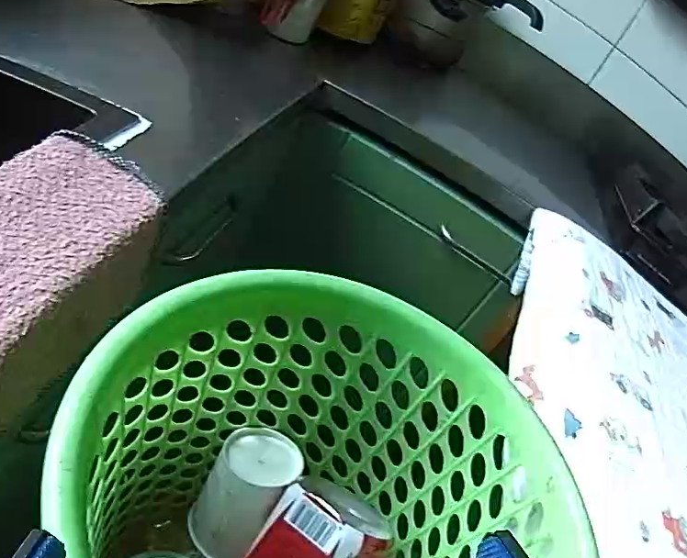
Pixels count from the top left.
Query: If I'm looking through this camera, how far away is the green perforated basket at (332, 292) in centimetres? Answer in a sentence.
Result: Looking through the camera, the green perforated basket at (332, 292) is about 30.9 cm away.
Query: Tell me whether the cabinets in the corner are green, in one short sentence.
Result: Yes, the corner cabinets are green.
Query: How far is the point at (249, 494) located from the green perforated basket at (332, 292) in centimetres? Answer in a sentence.
Result: In the real scene, the point at (249, 494) and the green perforated basket at (332, 292) are separated by 13.4 cm, point to point.
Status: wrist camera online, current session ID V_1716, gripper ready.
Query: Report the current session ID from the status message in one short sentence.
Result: The current session ID is V_1716.
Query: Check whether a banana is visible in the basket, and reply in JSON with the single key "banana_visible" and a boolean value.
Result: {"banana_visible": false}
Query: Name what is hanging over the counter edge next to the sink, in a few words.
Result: a pink towel
